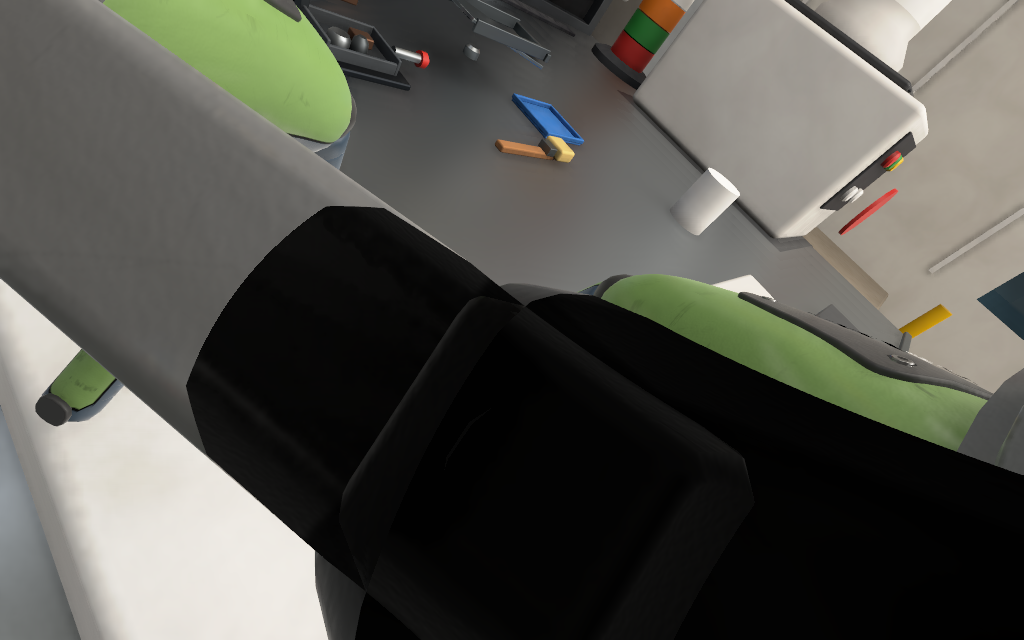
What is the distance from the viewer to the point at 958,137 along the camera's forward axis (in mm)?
2873

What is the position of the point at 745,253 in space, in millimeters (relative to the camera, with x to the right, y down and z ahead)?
(660, -188, 1340)

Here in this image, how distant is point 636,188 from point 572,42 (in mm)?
1214

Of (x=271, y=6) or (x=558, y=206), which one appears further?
(x=558, y=206)

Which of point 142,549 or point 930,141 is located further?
point 930,141

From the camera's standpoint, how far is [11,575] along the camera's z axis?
23.0 cm

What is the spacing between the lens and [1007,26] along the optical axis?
8.782 ft

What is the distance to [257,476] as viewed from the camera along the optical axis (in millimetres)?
19

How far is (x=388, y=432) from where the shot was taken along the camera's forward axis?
0.022m

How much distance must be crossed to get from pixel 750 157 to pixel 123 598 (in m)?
1.876

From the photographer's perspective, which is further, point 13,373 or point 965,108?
point 965,108

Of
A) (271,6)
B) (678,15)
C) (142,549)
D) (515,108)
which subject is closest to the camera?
(271,6)

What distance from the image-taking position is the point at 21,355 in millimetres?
178

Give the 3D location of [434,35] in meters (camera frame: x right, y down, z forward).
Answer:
(-0.180, -0.661, 1.100)

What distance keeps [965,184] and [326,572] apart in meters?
4.070

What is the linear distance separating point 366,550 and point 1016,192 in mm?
4079

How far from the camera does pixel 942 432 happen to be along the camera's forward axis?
51 millimetres

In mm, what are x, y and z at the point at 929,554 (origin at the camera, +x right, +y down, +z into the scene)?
(18, 10, 20)

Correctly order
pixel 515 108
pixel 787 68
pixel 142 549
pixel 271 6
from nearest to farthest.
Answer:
1. pixel 271 6
2. pixel 142 549
3. pixel 515 108
4. pixel 787 68

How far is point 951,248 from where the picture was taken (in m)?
2.969

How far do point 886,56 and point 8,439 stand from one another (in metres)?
2.190

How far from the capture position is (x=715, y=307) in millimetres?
88

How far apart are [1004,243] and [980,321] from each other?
479 mm
